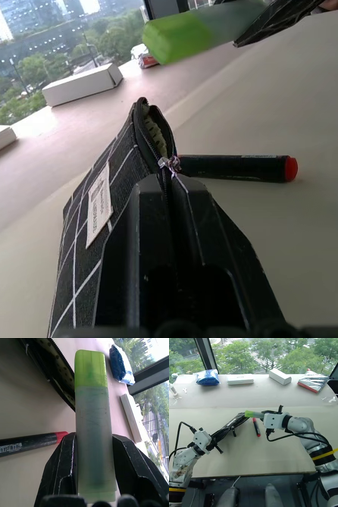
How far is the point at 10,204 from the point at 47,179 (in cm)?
5.1

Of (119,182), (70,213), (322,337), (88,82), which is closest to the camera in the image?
(322,337)

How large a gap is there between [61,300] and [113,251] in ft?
0.309

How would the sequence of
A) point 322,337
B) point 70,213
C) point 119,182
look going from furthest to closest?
point 70,213
point 119,182
point 322,337

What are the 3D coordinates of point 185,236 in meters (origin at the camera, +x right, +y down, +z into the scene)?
(0.004, 0.016, 0.069)

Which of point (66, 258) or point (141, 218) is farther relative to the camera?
point (66, 258)

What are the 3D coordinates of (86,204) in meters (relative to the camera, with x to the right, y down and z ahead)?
(-0.048, 0.021, 0.172)

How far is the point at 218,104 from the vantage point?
0.355 metres

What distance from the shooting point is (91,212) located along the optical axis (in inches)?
6.29

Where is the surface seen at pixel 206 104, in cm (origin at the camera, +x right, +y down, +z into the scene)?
(4.3, -7.6, 36.5)

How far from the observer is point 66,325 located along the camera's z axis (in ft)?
0.399

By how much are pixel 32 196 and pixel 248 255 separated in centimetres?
30.5

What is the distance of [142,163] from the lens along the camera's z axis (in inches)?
4.99

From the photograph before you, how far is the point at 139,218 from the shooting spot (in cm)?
6.8

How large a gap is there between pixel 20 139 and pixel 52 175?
237 mm

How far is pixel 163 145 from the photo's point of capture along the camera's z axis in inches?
5.34

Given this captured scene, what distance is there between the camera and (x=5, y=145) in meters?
0.519

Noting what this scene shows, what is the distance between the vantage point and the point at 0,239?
26.4 cm

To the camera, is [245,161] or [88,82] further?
[88,82]

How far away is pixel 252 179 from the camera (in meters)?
0.221

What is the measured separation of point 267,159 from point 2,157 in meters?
0.439

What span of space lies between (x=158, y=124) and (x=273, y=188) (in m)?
0.100
